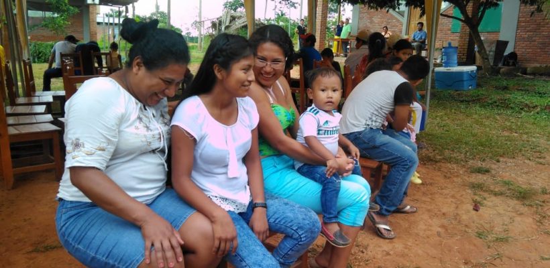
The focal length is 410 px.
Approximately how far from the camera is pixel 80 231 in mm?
1489

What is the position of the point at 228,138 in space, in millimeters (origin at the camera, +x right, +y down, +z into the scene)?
(-200, 19, 1738)

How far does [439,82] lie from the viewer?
11180mm

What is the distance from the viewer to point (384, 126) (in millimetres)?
3416

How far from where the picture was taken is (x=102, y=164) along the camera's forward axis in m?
1.43

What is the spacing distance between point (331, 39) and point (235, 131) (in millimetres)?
18230

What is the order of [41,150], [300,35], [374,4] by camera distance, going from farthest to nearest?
[374,4] > [300,35] > [41,150]

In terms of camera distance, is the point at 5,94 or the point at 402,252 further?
the point at 5,94

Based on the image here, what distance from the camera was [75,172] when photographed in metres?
1.41

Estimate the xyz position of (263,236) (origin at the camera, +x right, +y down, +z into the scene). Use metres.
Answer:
(-0.05, 0.45, 1.77)

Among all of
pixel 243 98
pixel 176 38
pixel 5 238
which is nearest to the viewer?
pixel 176 38

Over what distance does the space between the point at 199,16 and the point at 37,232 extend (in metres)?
20.7

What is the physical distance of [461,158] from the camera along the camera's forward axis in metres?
5.12

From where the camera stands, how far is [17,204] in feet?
11.2

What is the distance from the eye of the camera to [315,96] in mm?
2418

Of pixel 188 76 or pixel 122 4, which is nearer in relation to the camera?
pixel 188 76

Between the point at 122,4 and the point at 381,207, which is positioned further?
the point at 122,4

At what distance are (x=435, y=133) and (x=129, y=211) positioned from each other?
577 centimetres

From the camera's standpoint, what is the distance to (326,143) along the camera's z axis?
7.75ft

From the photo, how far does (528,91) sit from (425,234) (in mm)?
8651

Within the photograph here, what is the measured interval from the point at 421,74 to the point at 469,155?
241cm

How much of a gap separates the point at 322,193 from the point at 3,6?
672cm

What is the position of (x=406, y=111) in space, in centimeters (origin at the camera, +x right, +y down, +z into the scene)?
(101, -17, 311)
